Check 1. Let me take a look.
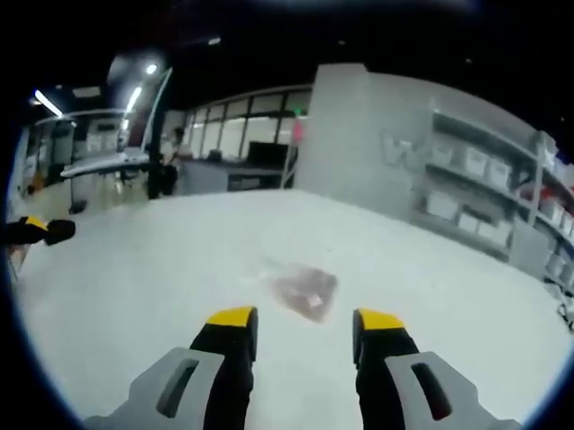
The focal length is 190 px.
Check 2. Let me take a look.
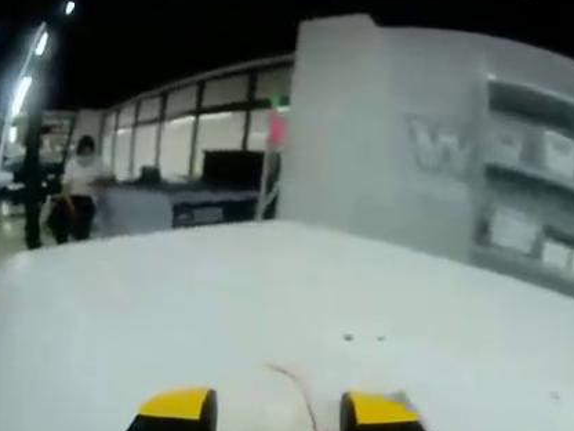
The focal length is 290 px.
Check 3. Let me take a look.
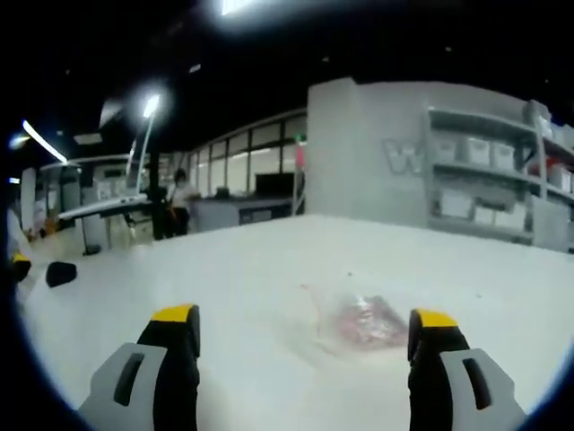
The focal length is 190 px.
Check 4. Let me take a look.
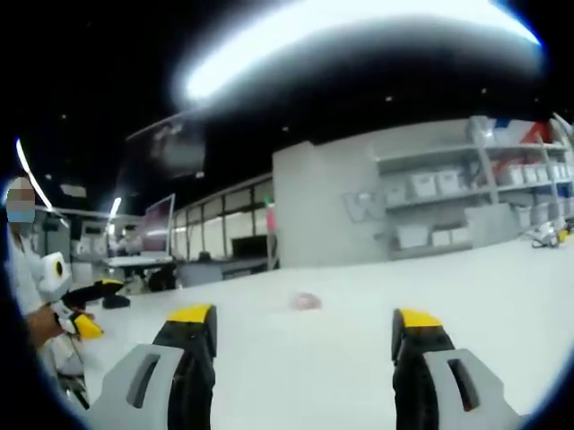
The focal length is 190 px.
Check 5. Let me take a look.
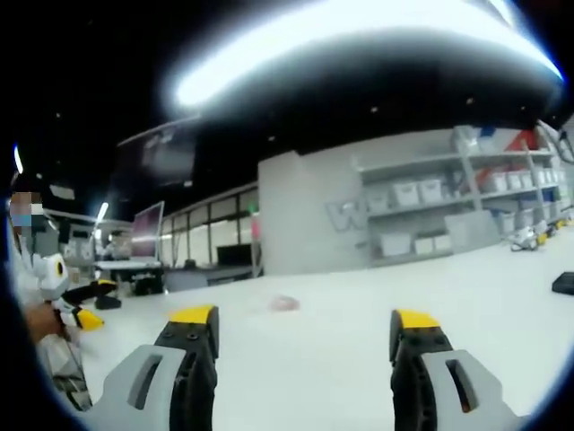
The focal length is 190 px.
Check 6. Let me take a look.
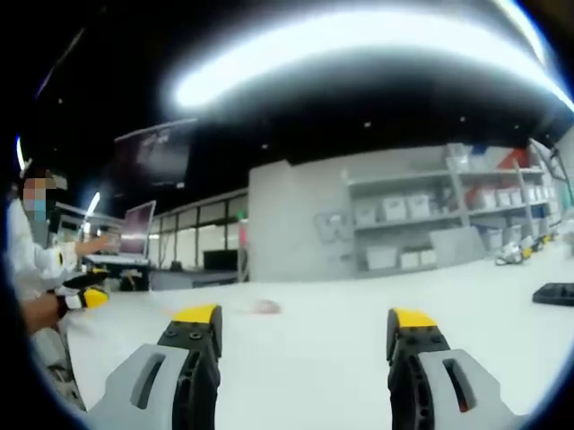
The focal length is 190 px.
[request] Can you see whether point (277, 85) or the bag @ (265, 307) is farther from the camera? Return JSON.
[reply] {"estimate": "point (277, 85)"}
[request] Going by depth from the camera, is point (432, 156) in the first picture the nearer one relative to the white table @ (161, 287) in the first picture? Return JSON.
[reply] {"estimate": false}
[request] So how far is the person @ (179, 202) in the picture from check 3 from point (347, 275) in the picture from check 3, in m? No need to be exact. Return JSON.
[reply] {"estimate_m": 2.7}
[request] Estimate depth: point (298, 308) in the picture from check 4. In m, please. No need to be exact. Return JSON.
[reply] {"estimate_m": 0.4}
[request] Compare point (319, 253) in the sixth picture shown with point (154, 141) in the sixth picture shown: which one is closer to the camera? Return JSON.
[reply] {"estimate": "point (154, 141) in the sixth picture shown"}
